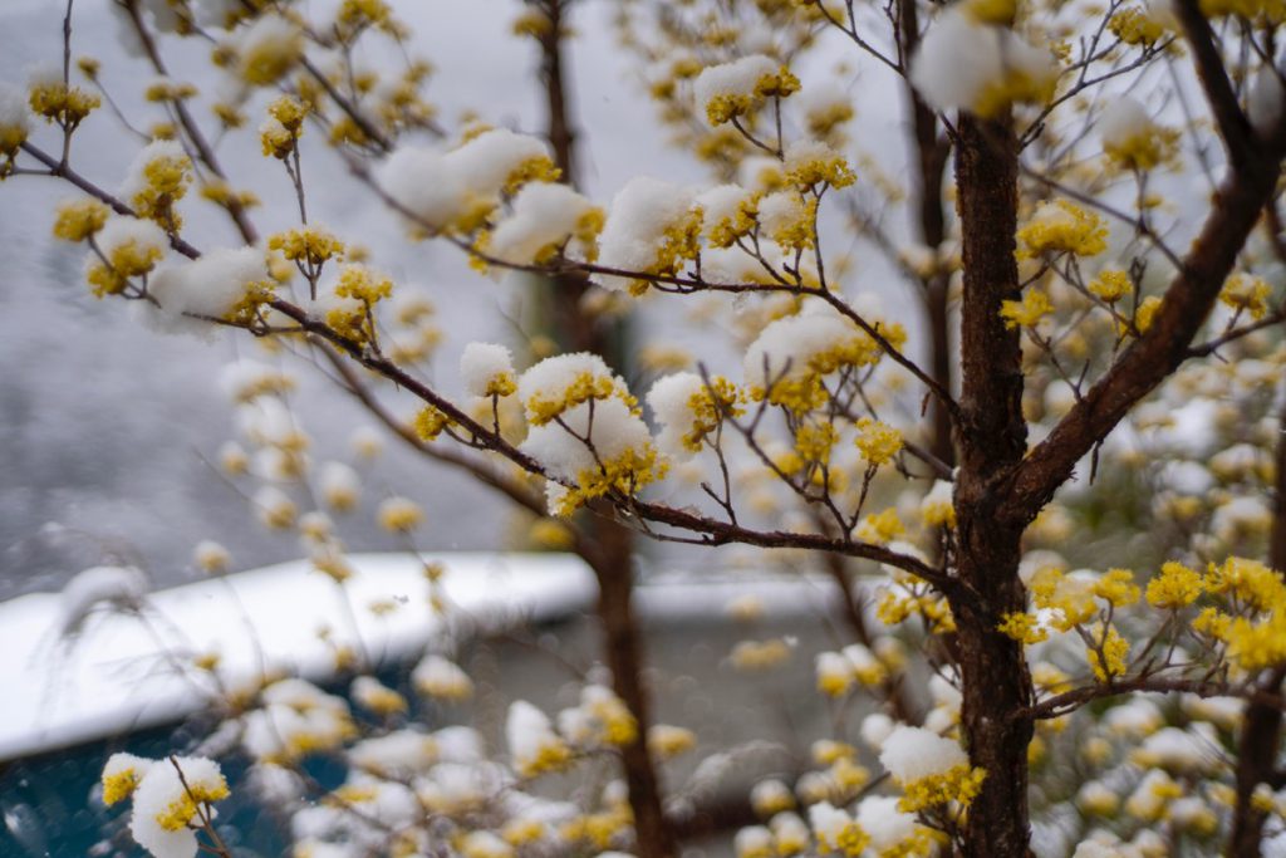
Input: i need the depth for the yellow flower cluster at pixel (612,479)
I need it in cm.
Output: 27.7 cm
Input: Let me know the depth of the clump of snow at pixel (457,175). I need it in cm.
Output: 24.3 cm
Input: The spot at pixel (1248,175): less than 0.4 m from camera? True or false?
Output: True
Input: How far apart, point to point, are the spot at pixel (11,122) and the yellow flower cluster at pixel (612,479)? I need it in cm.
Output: 20.5 cm
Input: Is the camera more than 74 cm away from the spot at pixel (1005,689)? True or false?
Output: False
